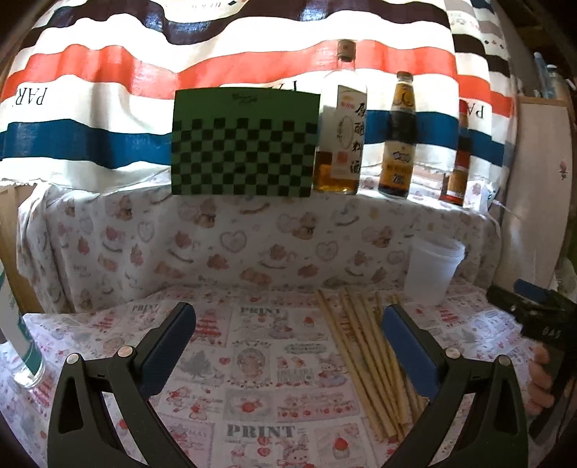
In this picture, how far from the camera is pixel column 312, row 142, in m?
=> 0.242
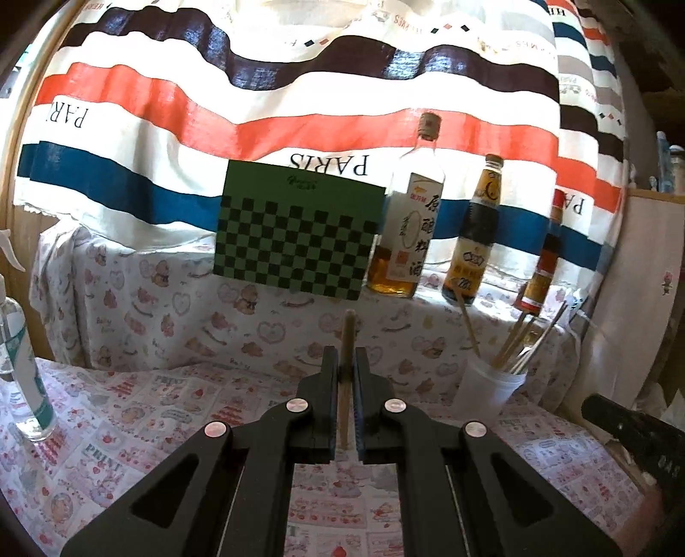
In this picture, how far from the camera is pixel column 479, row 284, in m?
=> 0.375
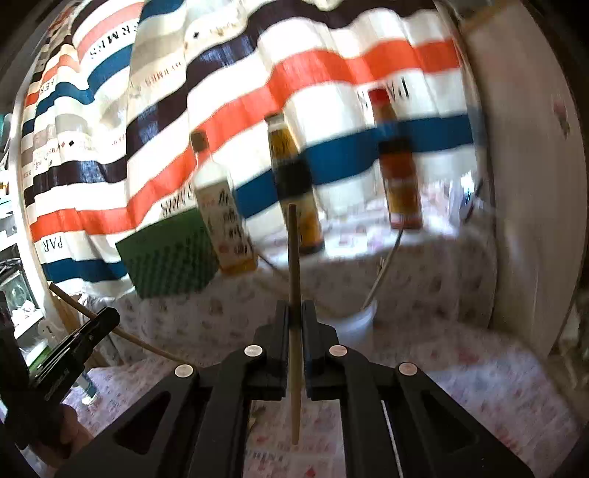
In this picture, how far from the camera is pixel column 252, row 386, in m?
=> 0.066
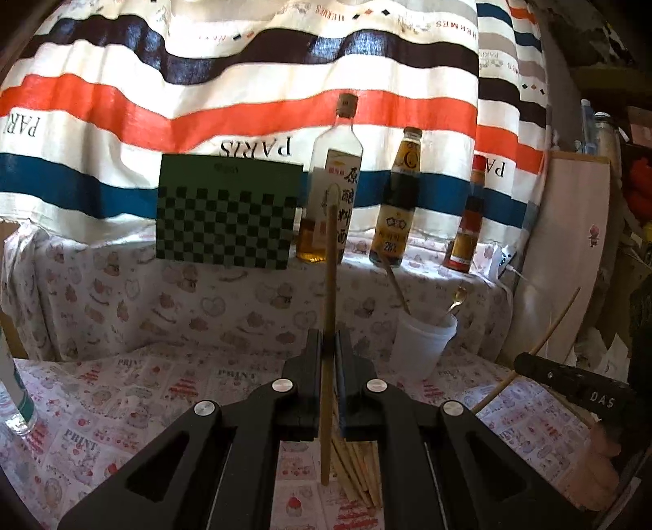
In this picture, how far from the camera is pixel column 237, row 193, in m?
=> 0.263
